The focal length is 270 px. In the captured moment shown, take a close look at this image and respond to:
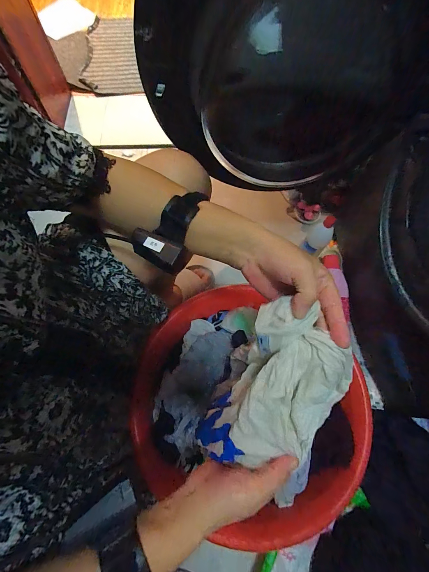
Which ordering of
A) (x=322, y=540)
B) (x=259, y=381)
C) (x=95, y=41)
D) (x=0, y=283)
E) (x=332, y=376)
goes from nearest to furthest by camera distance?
(x=0, y=283)
(x=332, y=376)
(x=259, y=381)
(x=322, y=540)
(x=95, y=41)

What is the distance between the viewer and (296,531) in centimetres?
48.2

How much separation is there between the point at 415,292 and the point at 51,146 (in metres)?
0.724

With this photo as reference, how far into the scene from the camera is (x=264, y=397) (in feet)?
0.965

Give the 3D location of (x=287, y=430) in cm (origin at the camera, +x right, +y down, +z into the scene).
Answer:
(8.3, 16.2, 30.1)

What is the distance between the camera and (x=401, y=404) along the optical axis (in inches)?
25.84

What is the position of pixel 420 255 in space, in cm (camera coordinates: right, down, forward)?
(45.6, -6.8, 59.0)

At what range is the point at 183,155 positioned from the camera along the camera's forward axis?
16.18 inches

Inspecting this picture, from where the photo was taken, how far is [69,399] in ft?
0.968

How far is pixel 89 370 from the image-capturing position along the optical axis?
32.4cm

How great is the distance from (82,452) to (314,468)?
0.464 metres

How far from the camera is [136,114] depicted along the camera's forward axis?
1186 millimetres

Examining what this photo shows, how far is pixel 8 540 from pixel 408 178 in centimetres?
82.7

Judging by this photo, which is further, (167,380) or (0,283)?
(167,380)

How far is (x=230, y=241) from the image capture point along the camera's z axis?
1.021 feet

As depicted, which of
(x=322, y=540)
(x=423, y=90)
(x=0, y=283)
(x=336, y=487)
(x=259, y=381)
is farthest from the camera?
(x=322, y=540)

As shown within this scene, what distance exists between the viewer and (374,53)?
433 mm

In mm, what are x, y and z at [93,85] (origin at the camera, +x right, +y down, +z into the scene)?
(-512, -850, 1132)

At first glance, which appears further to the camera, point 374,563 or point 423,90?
point 374,563

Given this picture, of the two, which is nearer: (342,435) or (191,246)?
(191,246)

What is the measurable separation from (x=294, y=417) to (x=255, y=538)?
14.45 inches

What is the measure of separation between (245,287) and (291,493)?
43.8cm

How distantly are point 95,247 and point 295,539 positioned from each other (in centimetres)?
60.3
